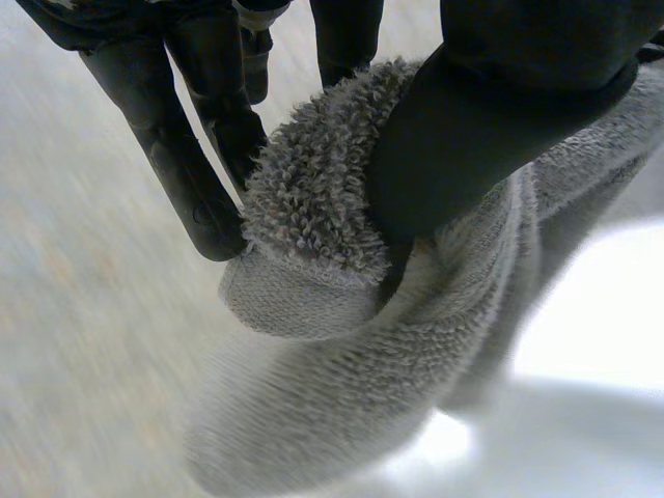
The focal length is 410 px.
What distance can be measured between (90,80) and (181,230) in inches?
10.52

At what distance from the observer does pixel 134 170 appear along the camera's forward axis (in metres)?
0.630

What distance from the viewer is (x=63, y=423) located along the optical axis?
57.2cm

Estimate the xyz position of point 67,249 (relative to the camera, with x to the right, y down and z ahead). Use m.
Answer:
(-0.390, -0.004, 0.594)

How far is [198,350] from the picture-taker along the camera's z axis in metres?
0.632

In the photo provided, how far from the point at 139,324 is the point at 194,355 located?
0.094 meters

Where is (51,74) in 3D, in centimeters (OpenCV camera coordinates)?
(-42.4, -26.9, 60.7)

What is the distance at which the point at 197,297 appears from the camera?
0.639m

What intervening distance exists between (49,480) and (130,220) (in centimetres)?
38.1

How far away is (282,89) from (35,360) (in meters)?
0.567

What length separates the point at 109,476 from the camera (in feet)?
1.909

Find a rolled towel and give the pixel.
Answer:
[312,206]

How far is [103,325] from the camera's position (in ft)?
1.961

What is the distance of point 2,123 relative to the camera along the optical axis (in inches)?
22.99

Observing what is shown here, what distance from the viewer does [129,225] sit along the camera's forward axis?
621 millimetres
